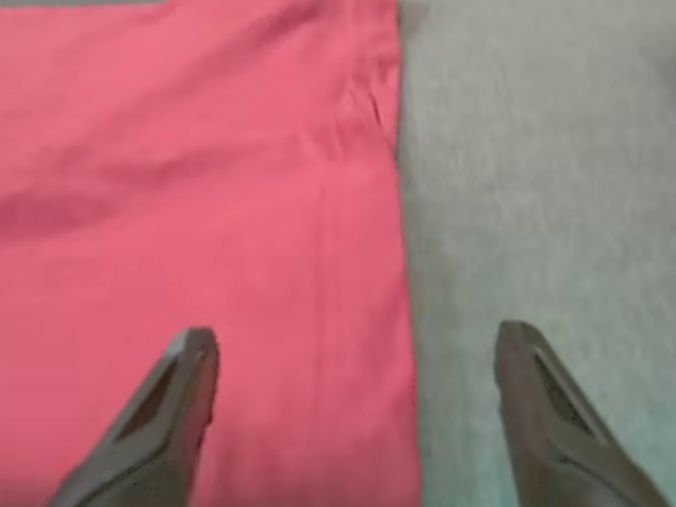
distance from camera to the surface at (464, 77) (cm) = 20.3
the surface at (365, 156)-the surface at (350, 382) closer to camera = surface at (350, 382)
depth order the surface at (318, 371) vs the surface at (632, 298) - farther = surface at (632, 298)
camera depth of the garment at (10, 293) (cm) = 14.3
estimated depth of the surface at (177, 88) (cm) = 19.9
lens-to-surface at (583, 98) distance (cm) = 18.8
